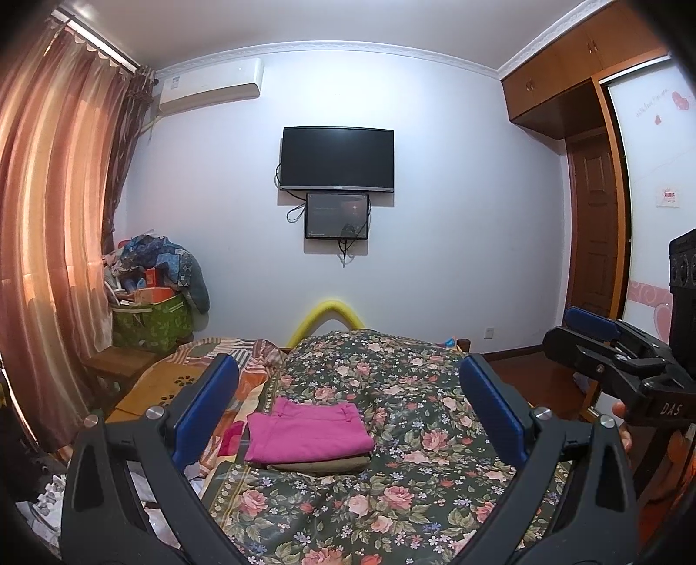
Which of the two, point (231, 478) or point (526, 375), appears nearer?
point (231, 478)

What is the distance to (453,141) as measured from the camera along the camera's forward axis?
5.561 feet

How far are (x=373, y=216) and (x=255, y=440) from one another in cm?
152.1

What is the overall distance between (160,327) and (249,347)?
0.668 metres

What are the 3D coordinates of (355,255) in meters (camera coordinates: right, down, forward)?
(0.043, -0.166, 1.756)

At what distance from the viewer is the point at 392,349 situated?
96.9 cm

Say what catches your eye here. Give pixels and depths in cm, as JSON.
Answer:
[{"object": "floral bedspread", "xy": [405, 491], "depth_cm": 33.2}, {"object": "dark television", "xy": [337, 159], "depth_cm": 158.4}, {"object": "olive garment", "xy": [320, 464], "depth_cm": 42.5}, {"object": "pink pants", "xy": [308, 430], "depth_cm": 49.0}]

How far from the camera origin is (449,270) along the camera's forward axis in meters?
1.827

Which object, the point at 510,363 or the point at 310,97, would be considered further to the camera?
the point at 510,363

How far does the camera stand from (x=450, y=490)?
1.042 feet

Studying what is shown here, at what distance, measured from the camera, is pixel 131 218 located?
1.547 meters

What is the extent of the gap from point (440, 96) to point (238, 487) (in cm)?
239.3

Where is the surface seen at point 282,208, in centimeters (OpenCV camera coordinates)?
(-43.2, -47.0, 167.2)

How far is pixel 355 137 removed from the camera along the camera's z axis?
1571 millimetres

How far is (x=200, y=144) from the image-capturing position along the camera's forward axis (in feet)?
5.059

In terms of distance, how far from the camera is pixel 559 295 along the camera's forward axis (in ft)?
6.424

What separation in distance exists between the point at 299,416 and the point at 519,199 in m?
2.197

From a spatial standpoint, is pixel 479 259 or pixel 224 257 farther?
pixel 479 259
